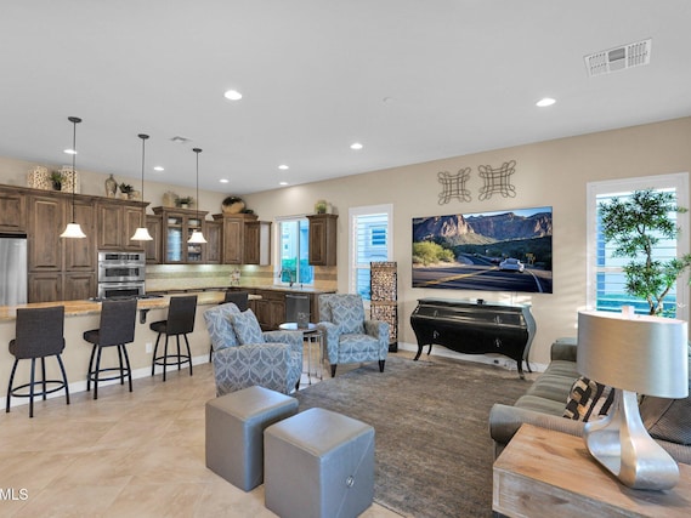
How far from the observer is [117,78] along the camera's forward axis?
312 centimetres

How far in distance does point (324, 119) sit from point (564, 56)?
221 centimetres

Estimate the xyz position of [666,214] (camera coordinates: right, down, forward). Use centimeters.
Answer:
(295, -41, 366)

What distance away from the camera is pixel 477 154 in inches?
214

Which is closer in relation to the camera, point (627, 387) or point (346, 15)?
point (627, 387)

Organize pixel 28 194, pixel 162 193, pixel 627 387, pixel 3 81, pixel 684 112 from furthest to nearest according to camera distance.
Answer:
pixel 162 193 > pixel 28 194 > pixel 684 112 > pixel 3 81 > pixel 627 387

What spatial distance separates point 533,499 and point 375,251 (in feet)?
16.6

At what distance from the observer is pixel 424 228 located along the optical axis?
5.89 meters

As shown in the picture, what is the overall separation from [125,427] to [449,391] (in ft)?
10.4

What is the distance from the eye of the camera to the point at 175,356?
4703 mm

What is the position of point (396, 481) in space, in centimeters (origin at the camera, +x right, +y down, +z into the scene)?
(33, 144, 249)

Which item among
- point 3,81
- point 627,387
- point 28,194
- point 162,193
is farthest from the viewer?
point 162,193

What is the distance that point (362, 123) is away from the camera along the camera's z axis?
4.24 meters

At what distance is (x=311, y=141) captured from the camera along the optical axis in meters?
4.86

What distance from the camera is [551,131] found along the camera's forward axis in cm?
458

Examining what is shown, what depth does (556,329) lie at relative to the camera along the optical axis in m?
4.88

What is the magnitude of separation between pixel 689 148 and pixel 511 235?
6.28ft

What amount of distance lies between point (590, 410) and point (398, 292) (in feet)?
13.5

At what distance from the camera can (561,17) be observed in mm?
2461

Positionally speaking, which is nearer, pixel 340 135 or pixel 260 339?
pixel 260 339

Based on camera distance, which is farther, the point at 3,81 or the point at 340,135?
the point at 340,135

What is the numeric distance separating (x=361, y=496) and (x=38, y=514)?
182cm

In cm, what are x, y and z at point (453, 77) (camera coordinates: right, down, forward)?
(89, -151, 322)
